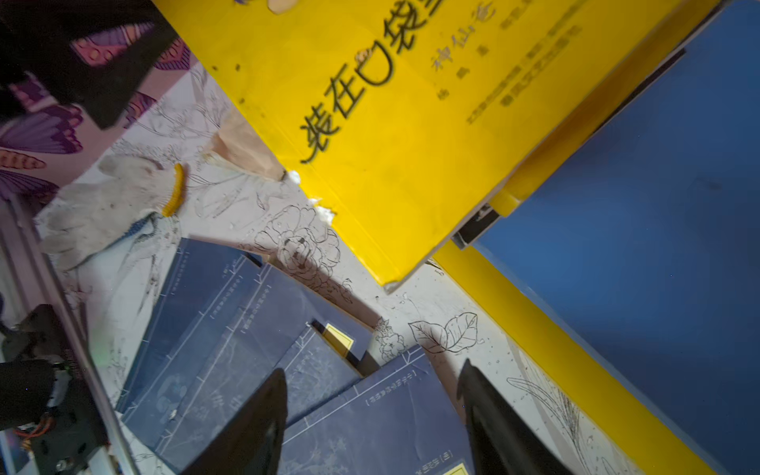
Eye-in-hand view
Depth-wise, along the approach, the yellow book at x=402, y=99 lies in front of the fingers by 3.4 centimetres.
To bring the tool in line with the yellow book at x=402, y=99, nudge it right.
